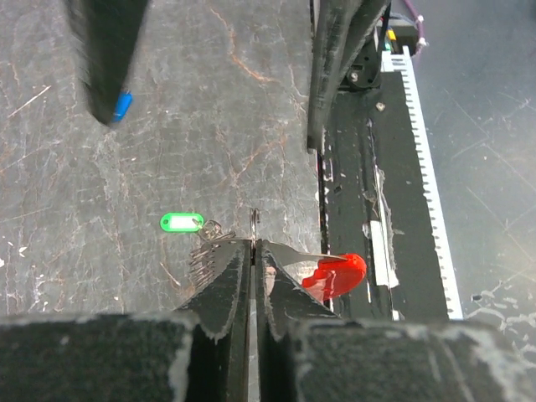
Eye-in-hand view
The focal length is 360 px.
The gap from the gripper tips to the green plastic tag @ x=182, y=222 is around 26.6 cm.
